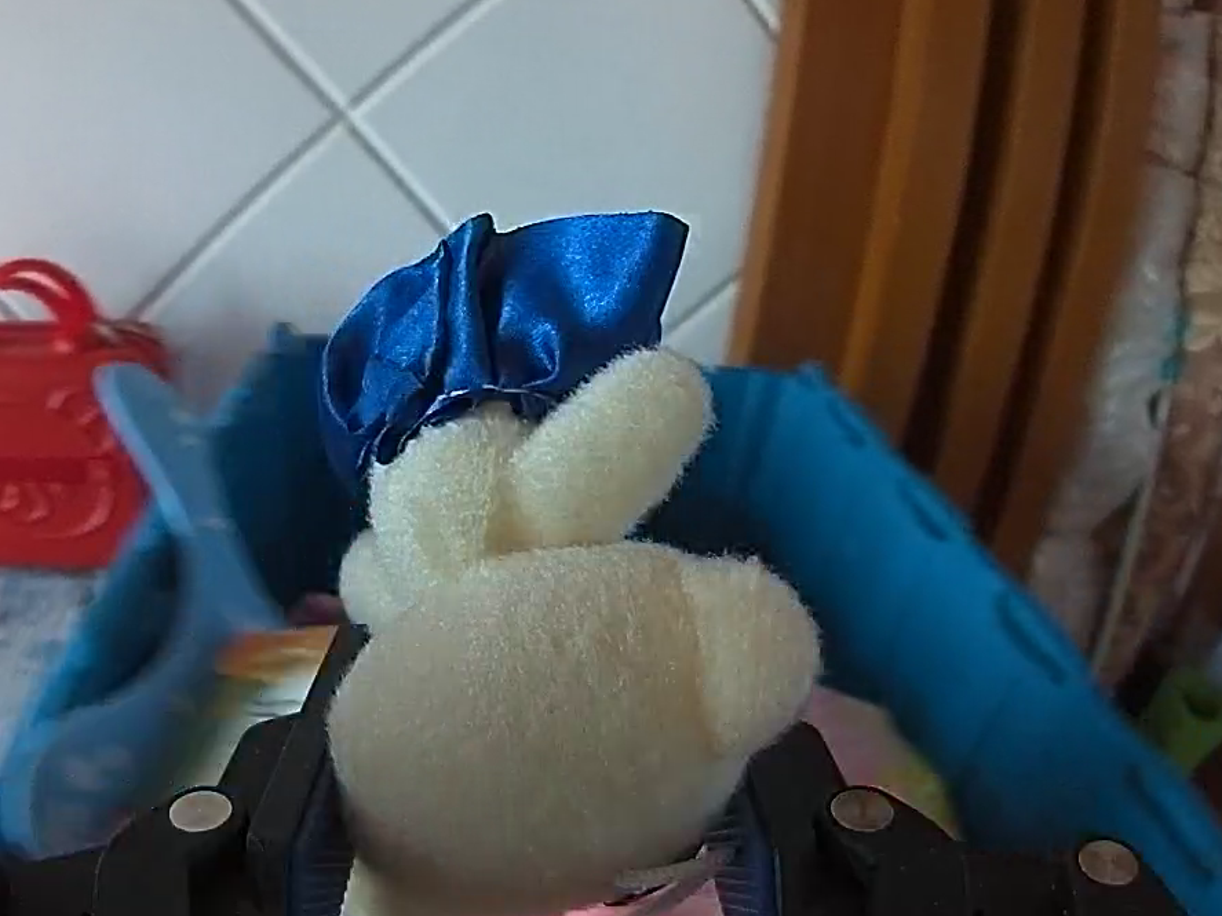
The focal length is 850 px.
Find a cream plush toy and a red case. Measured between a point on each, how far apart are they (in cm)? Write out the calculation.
Cream plush toy: at (560, 693), depth ≈ 8.0 cm
Red case: at (47, 482), depth ≈ 70.5 cm
Difference in the image plane ≈ 45.6 cm
Depth difference = 70.5 - 8.0 = 62.5 cm
Distance = √(difference in the image plane² + depth difference²) = √(45.6² + 62.5²) = 77.4 cm
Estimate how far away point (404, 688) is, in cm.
8.2
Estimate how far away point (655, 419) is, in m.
0.10
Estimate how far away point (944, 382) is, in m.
0.91
